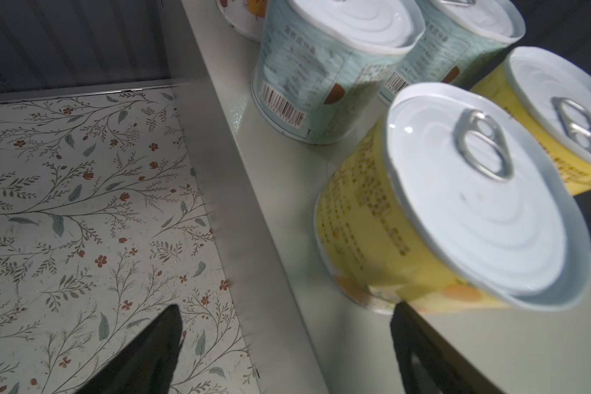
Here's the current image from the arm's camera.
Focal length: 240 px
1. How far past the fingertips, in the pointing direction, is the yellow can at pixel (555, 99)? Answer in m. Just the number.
0.058
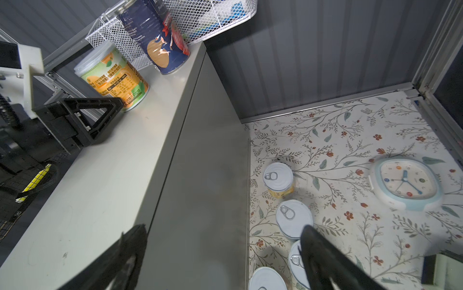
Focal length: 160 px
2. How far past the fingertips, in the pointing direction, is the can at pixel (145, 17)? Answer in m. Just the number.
0.242
